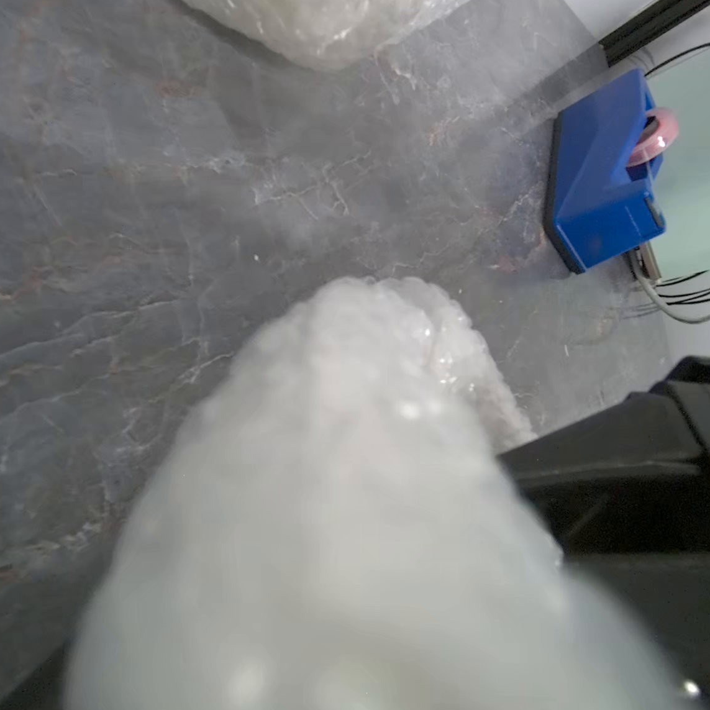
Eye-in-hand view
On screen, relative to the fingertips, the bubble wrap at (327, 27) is higher.
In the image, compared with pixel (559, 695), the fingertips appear higher.
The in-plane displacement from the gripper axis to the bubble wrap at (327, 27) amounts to 3 mm right and 114 mm up.
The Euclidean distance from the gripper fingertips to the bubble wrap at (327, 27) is 143 mm.
